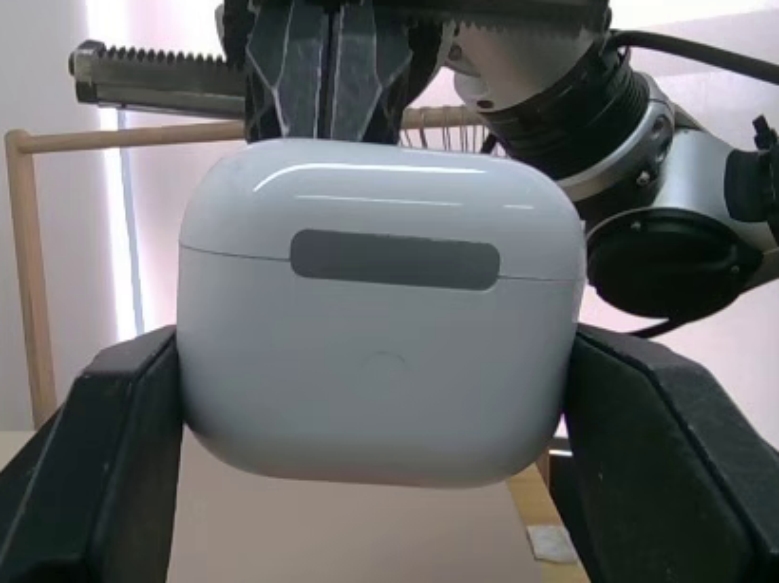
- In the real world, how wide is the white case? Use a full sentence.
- The white case is roughly 48 mm across.
